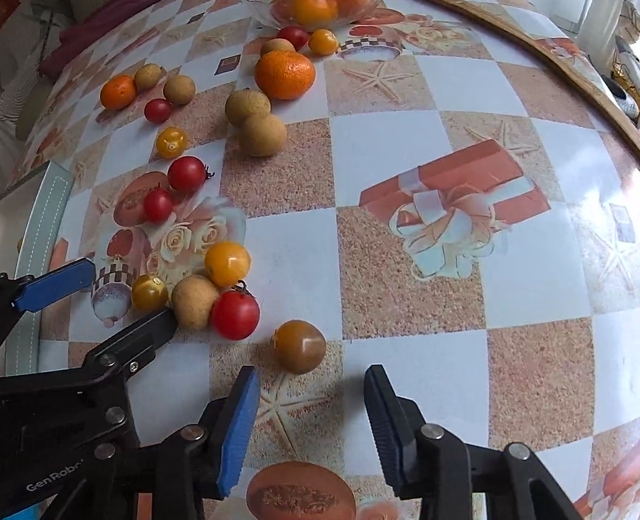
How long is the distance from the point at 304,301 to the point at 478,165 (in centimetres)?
11.6

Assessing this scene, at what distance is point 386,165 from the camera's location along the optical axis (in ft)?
0.498

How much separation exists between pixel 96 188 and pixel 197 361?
0.580 ft

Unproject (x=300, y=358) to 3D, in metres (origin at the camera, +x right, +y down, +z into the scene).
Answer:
(-0.008, 0.038, 0.113)

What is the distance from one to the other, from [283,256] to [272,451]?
9.4 cm

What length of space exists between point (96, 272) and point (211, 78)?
17.5 cm

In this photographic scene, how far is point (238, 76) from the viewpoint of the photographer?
0.200 m

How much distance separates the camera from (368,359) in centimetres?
12.5

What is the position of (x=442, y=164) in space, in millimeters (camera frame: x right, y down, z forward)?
(65, -52, 147)

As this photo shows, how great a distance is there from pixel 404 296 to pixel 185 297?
3.87 inches

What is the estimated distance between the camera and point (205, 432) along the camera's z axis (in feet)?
0.225

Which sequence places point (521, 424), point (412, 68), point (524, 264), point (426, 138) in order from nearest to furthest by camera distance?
1. point (521, 424)
2. point (524, 264)
3. point (426, 138)
4. point (412, 68)

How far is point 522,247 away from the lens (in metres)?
0.126

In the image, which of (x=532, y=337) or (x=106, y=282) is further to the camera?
(x=106, y=282)

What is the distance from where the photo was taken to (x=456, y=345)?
12.0 centimetres

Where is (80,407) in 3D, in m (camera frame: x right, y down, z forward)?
(-0.084, 0.048, 0.072)

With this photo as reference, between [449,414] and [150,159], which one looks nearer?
[449,414]

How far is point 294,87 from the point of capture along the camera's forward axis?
0.162m

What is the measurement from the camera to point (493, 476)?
0.174 feet

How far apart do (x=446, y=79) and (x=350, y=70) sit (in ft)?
0.214

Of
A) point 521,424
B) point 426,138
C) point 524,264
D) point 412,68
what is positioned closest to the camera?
point 521,424

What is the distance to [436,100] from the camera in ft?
0.529

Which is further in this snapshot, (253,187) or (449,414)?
(253,187)
